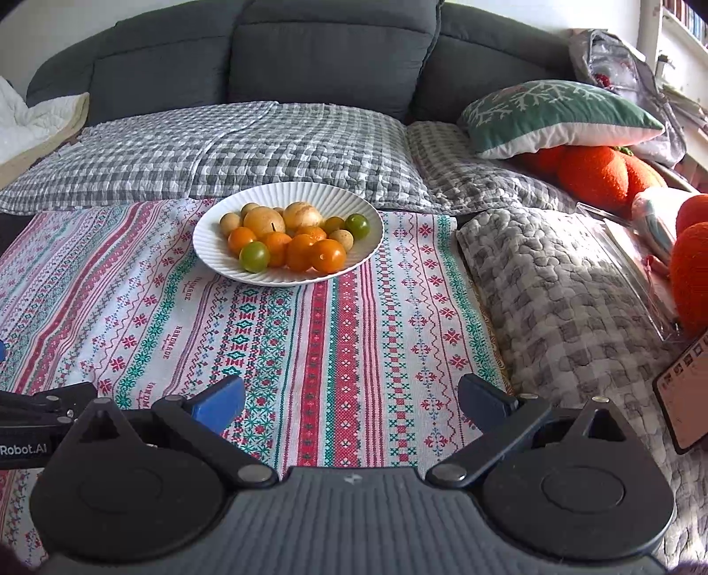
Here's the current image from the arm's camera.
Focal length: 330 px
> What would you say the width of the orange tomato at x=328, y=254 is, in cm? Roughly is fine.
3
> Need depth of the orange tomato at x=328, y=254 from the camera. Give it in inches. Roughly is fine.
11
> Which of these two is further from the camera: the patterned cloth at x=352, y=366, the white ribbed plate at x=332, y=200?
white ribbed plate
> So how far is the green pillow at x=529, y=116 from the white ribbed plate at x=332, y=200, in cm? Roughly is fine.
35
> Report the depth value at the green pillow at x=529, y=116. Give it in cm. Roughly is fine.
41
